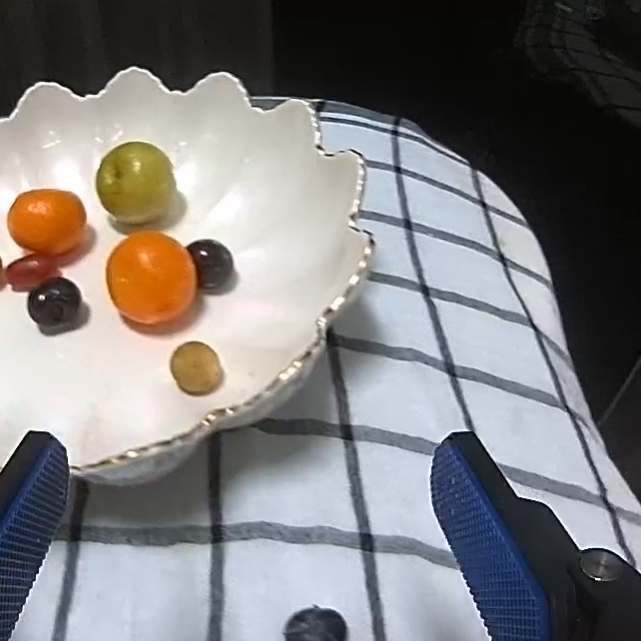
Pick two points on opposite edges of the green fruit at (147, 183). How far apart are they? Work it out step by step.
Actual size ~ 4.5 cm
Endpoints: (98, 196), (175, 176)
Apparent size = sqrt((175 - 98)**2 + (196 - 176)**2) = 80 px
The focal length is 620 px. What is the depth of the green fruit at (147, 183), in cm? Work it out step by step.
Depth = focal length * actual size / apparent size = 620 * 4.5 / 80 = 34.9 cm
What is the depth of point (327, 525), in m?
0.23
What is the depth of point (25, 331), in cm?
30.8
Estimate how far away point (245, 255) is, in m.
0.34
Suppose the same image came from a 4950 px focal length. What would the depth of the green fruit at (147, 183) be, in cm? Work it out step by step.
Depth = focal length * actual size / apparent size = 4950 * 4.5 / 80 = 278.4 cm
